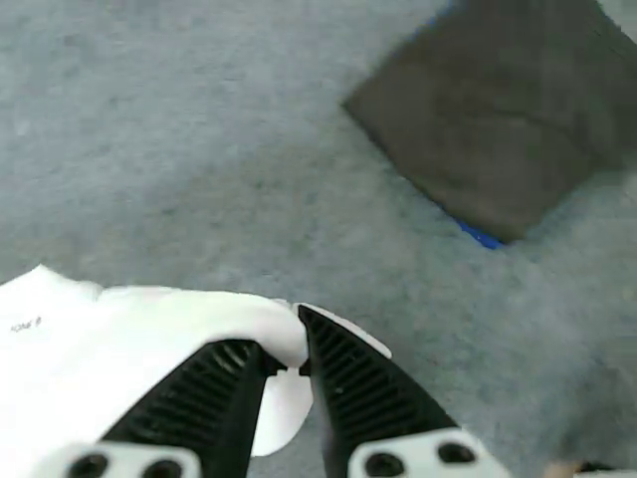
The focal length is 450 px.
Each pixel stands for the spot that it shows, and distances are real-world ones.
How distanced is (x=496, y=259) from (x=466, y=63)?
5.50 inches

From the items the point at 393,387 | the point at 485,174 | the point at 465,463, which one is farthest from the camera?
the point at 485,174

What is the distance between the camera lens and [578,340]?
309mm

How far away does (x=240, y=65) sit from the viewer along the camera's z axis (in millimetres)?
337

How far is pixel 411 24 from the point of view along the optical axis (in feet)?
1.14

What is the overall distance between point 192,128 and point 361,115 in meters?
0.12

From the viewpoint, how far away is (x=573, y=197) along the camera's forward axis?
0.33 meters

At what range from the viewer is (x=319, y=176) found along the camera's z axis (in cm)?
32.5

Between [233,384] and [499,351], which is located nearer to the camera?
[233,384]

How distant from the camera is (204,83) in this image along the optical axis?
13.16 inches

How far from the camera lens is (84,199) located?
0.32 m

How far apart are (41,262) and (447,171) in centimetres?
28.4

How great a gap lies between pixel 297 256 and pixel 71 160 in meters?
0.17

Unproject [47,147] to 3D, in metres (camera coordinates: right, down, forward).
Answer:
(-0.186, -0.062, 0.324)

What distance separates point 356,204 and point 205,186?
10.8 cm

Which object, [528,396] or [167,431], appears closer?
[167,431]

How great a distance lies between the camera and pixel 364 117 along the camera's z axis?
32.6cm

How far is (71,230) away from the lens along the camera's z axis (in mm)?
316

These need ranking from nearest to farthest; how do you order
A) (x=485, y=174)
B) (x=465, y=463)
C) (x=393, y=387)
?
(x=465, y=463) → (x=393, y=387) → (x=485, y=174)

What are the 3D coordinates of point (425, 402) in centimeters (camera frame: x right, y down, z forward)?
(2.3, 3.3, 8.8)

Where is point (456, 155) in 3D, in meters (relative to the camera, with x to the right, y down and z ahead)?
(0.101, -0.053, 0.308)

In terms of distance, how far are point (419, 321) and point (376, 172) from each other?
4.26 inches
